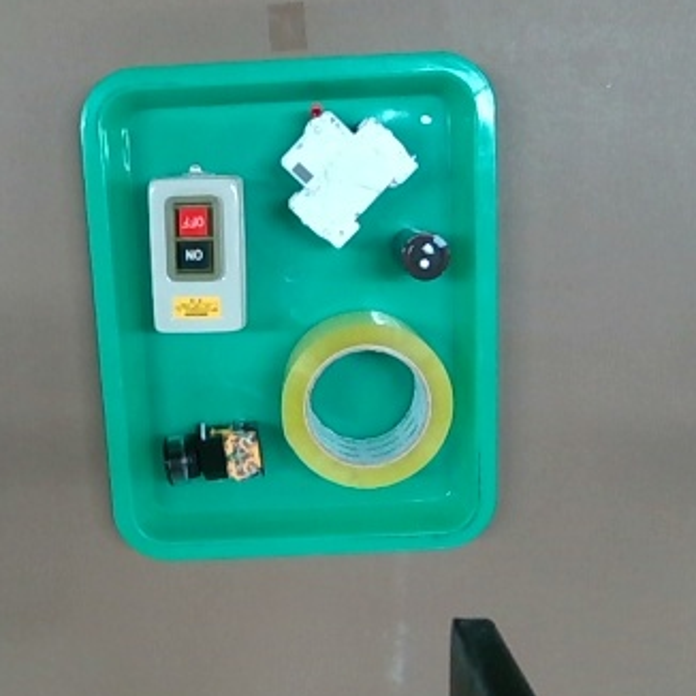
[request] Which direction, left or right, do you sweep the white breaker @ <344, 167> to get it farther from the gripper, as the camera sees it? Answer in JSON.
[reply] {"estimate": "right"}
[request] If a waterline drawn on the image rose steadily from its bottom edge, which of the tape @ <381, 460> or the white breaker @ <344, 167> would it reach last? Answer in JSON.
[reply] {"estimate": "the white breaker"}
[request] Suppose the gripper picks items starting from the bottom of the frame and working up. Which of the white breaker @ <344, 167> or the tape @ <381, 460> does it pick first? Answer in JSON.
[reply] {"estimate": "the tape"}
